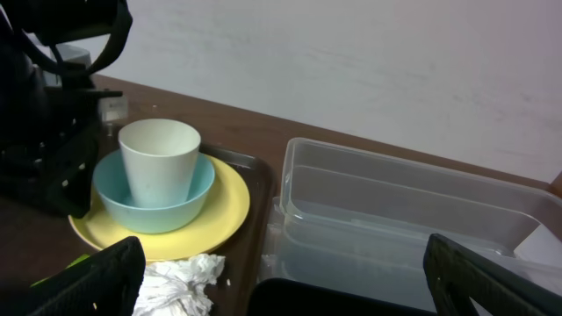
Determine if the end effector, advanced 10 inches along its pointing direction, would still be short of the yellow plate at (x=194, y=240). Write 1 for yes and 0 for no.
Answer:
0
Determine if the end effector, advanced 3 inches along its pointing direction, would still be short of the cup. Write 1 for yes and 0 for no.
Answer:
1
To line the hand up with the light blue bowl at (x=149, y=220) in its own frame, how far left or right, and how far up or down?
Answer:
4.9 inches left, then 3.9 inches down
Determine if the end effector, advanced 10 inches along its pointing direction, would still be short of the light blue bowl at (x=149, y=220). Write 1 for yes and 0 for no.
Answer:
0
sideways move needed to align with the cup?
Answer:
5.0 inches left
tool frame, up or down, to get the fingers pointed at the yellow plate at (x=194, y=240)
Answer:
Down
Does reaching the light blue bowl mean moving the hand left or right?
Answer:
Left
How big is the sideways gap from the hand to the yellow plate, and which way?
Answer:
3.4 inches left
